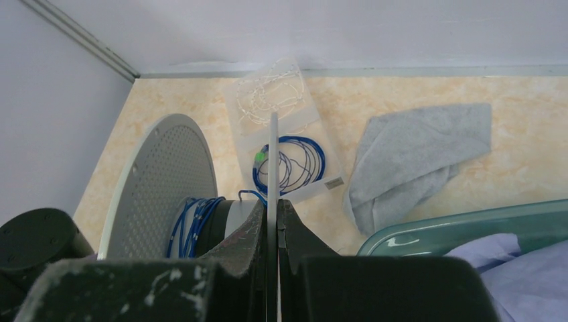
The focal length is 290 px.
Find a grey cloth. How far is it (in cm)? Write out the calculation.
Location: (416, 142)
Opposite edges: (343, 202), (469, 104)
Size in pixels = √((469 - 343)² + (202 - 104)²) = 160 px
Real size ≈ 27.0 cm
Depth = focal length × real size / size in pixels = 290 × 27.0 / 160 = 48.9 cm
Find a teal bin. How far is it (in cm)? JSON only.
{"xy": [535, 221], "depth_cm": 34.9}
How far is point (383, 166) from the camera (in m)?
0.460
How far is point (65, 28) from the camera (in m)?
0.709
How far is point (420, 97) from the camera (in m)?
0.524
